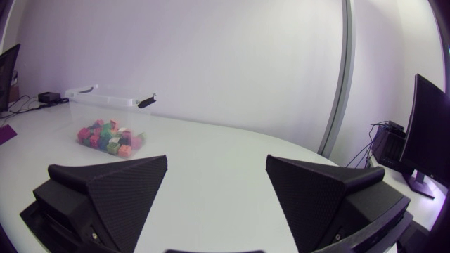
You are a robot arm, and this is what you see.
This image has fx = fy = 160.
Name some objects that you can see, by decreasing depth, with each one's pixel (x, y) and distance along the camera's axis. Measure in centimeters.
colorful small cube: [136, 142], 41.2 cm
colorful small cube: [124, 151], 37.9 cm
colorful small cube: [112, 147], 37.7 cm
colorful small cube: [103, 143], 37.1 cm
colorful small cube: [93, 140], 36.9 cm
colorful small cube: [123, 140], 36.7 cm
colorful small cube: [114, 124], 34.7 cm
clear plastic storage box: [112, 121], 34.4 cm

